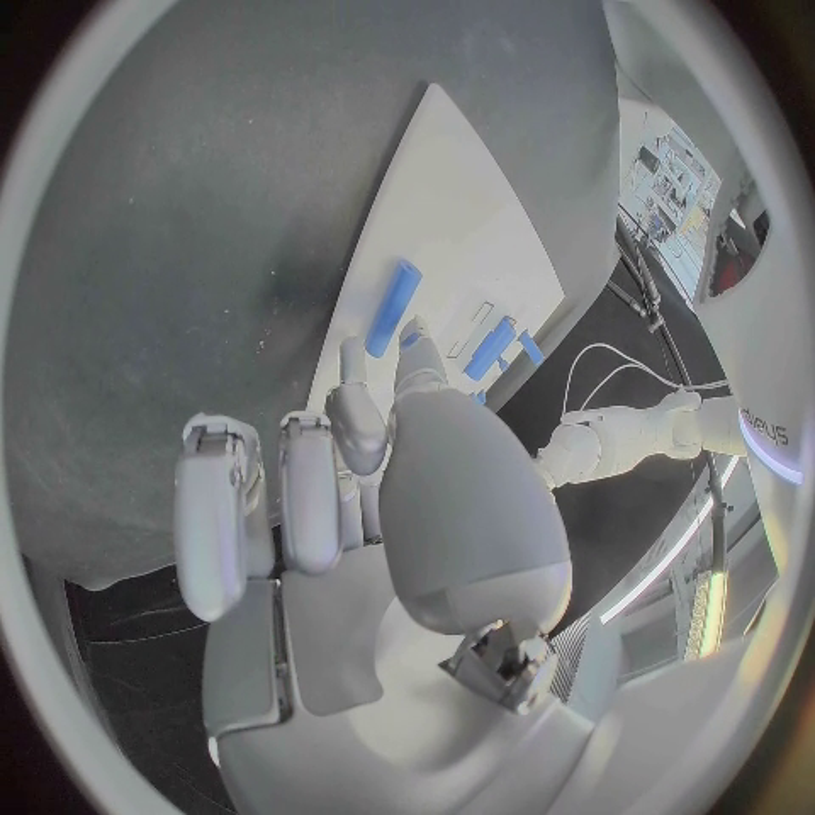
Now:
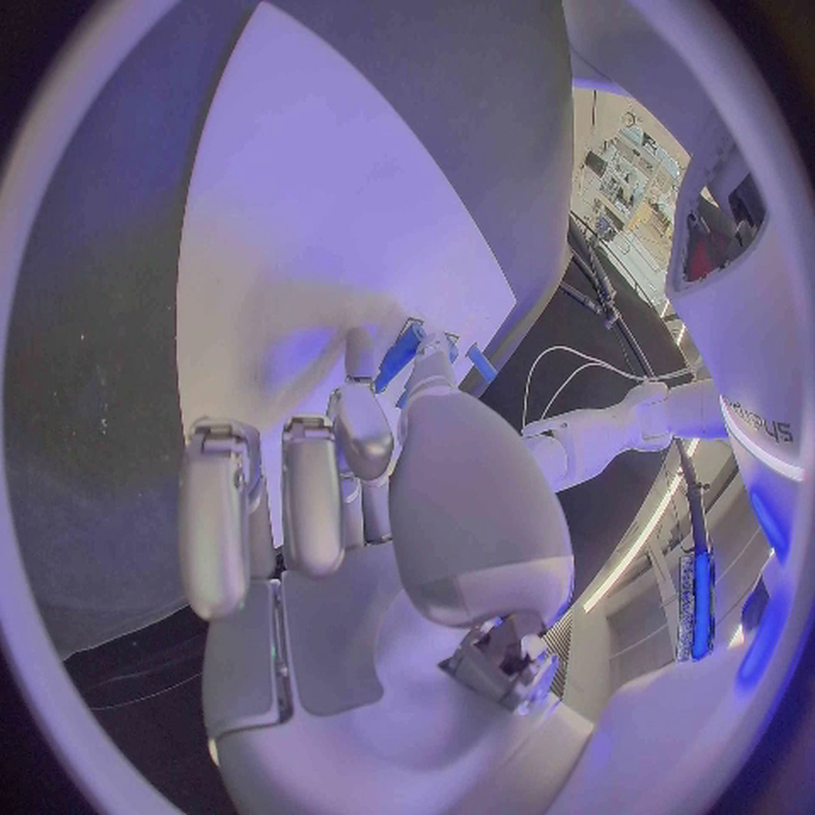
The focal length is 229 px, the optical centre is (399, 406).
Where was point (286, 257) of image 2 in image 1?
[417, 246]
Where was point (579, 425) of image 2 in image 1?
[615, 420]
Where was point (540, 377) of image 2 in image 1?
[582, 371]
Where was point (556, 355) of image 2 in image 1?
[598, 352]
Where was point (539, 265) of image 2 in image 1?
[586, 264]
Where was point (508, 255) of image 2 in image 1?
[558, 255]
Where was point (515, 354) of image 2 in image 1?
[560, 345]
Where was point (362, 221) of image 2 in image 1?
[463, 228]
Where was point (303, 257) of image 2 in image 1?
[426, 247]
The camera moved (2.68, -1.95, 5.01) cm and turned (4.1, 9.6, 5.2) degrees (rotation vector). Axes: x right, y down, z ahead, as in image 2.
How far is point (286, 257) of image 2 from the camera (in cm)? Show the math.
In image 1: (417, 246)
Lens distortion: too large to triangulate
Estimated depth: about 7.4 cm
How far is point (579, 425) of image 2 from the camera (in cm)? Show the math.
In image 1: (615, 420)
Lens distortion: too large to triangulate
Estimated depth: about 36.3 cm
